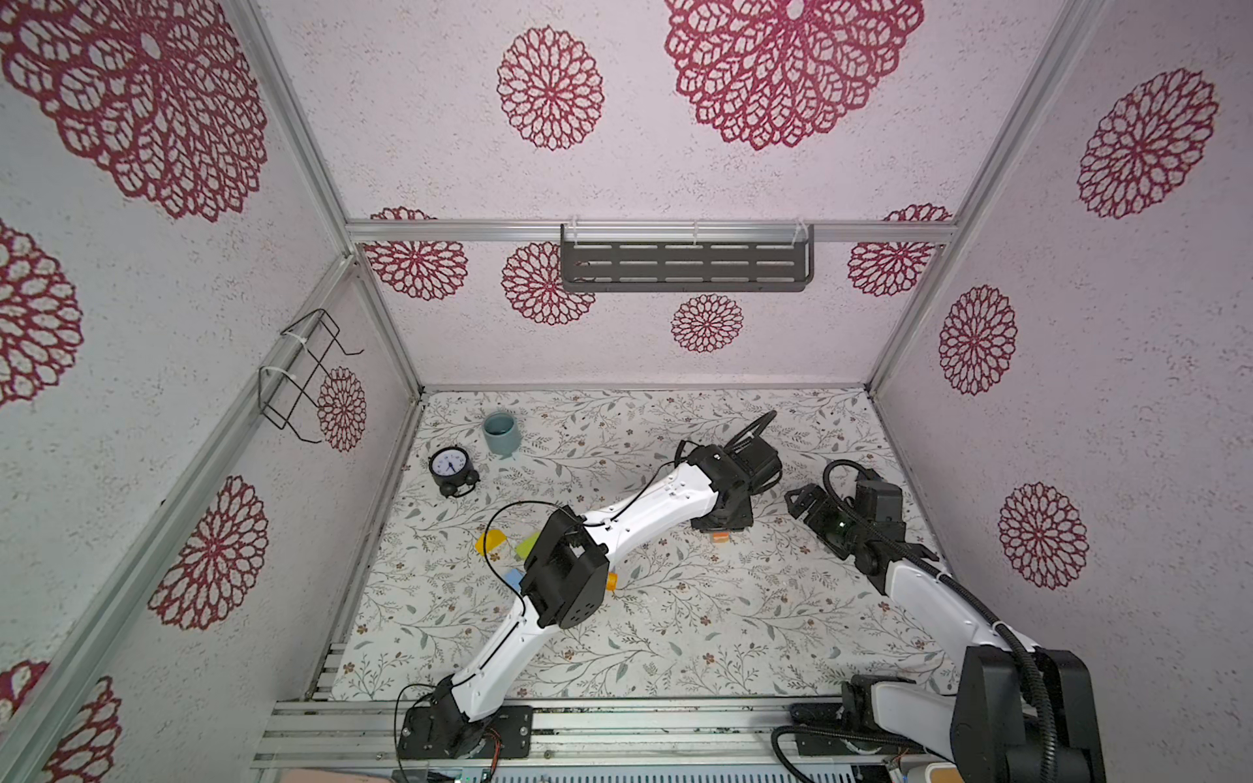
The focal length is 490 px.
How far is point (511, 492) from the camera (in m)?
1.046
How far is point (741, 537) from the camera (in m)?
0.976
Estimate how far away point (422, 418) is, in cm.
119.9
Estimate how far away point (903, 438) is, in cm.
119.5
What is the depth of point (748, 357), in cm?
123.4
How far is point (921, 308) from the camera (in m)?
1.073
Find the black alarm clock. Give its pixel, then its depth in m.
(451, 467), 1.050 m
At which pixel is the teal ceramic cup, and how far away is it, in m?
(502, 436), 1.058 m
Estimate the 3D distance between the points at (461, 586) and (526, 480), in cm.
25.7
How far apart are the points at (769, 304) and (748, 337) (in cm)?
9.6
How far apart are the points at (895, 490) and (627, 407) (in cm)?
65.7
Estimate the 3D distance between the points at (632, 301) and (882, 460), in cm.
67.2
